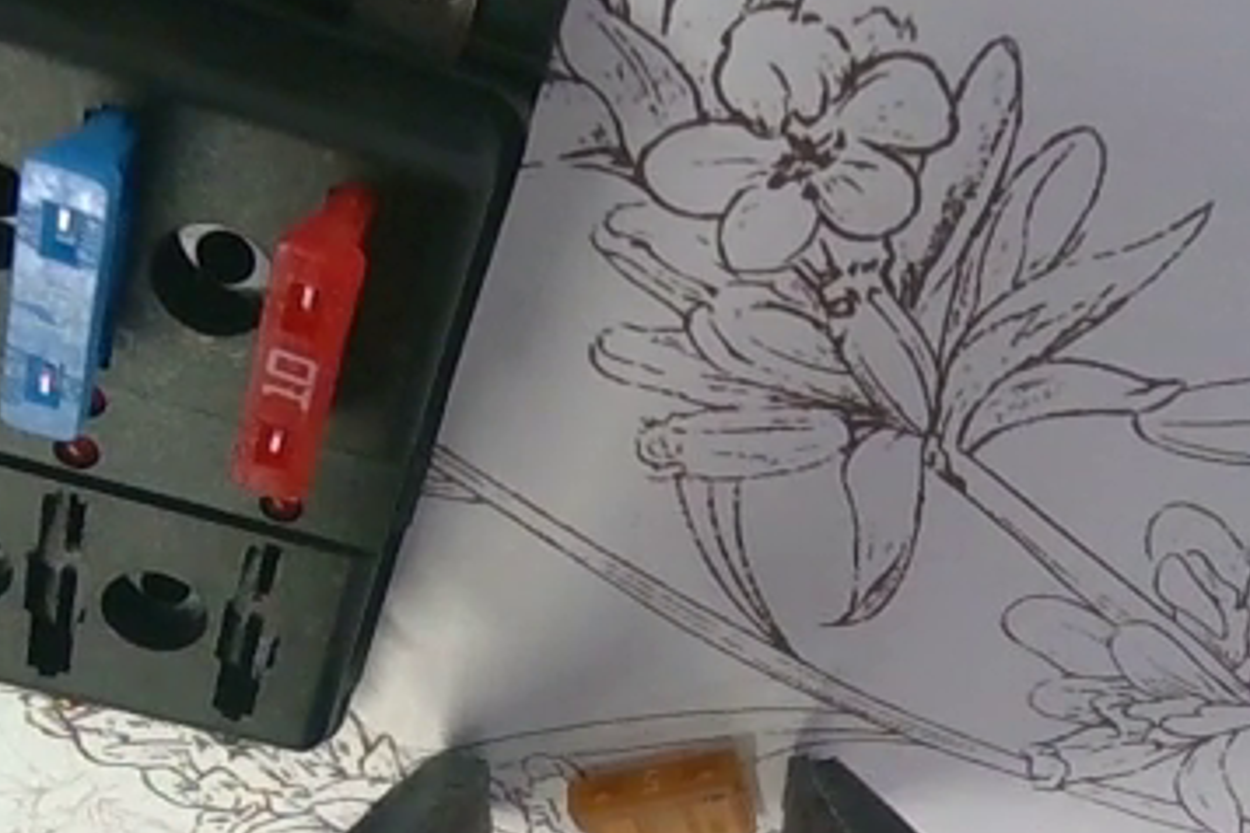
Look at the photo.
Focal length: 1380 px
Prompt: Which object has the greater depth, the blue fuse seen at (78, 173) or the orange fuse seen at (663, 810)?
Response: The orange fuse lies farther out.

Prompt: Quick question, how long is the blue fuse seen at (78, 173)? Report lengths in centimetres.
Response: That's around 1.9 cm.

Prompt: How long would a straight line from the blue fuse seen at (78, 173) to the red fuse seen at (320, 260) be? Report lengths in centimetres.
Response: Straight line: 1.4 cm.

